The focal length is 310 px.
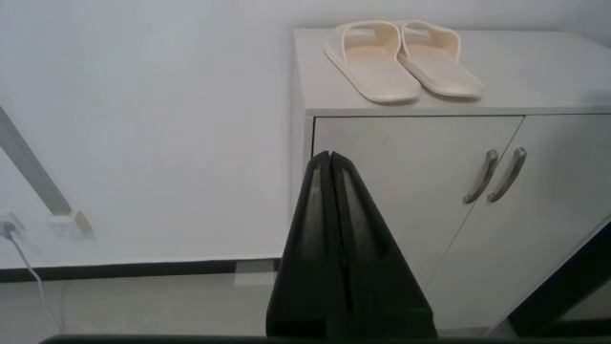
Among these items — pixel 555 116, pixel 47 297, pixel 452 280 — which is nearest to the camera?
pixel 555 116

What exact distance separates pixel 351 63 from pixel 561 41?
410mm

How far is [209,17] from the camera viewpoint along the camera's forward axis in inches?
18.41

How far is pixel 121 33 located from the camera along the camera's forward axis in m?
0.470

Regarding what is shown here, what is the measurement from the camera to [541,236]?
47.2 cm

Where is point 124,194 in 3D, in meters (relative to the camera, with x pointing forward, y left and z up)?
(0.670, 0.388, -0.038)

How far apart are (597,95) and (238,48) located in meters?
0.479

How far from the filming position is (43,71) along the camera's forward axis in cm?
49.3

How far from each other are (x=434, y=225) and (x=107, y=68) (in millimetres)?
557

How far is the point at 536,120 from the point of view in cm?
32.9

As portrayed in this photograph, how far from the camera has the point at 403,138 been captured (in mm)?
321

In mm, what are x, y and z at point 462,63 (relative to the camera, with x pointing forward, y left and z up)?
(394, -202, 144)

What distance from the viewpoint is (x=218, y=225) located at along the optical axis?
75.8cm

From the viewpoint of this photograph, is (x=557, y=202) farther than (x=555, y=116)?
Yes

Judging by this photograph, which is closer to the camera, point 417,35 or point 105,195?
point 417,35

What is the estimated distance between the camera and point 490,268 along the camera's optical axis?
526mm

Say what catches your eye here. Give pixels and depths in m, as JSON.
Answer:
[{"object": "cream slippers", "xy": [401, 58], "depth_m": 0.361}]

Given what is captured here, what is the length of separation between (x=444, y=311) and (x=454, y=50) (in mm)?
510
